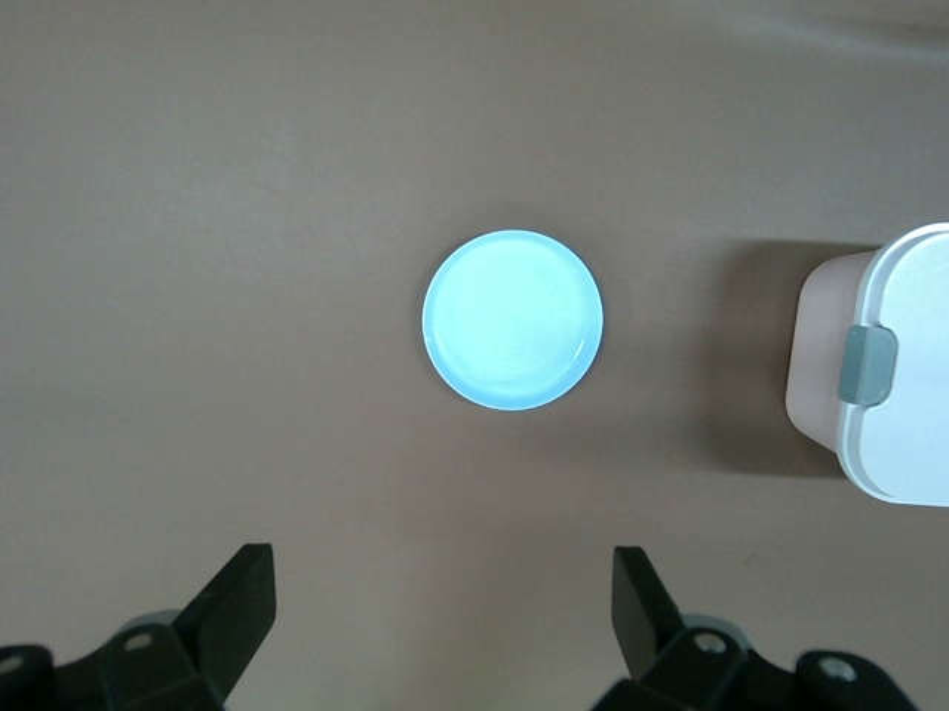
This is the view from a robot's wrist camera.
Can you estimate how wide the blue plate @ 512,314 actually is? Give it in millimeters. 186 mm
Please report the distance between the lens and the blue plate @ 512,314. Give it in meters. 0.606 m
